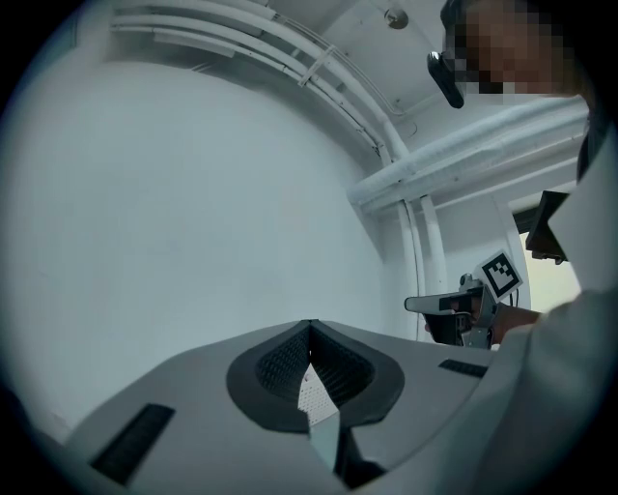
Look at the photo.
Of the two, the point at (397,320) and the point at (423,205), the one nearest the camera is the point at (423,205).
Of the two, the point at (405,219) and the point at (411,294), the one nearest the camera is the point at (411,294).
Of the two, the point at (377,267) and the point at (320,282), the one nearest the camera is the point at (320,282).
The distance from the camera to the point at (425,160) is 68.4cm.
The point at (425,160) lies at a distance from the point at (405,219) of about 44.4cm.
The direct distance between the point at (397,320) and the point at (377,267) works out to 50.2cm.
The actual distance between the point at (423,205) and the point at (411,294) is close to 66.2cm.
